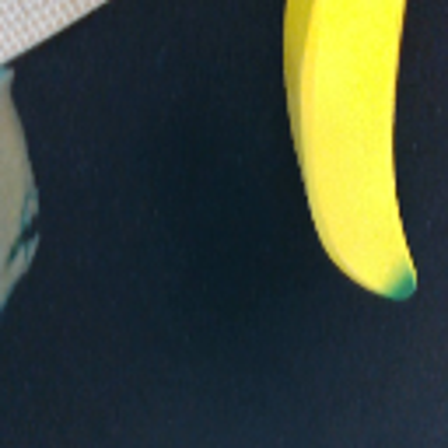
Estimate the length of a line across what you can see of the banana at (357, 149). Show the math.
Real span ≈ 2.0 cm
Edge pixels: (298, 152), (392, 148)
Apparent span = √((392 - 298)² + (152 - 148)²) = 94 px
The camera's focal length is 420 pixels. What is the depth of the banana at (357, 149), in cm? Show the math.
Depth = focal length · real span / apparent span = 420 · 2.0 / 94 = 8.9 cm
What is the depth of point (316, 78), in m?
0.088
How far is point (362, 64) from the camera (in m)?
0.086
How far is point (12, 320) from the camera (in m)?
0.139
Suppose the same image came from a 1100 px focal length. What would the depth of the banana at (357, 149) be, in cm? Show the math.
Depth = focal length · real span / apparent span = 1100 · 2.0 / 94 = 23.4 cm
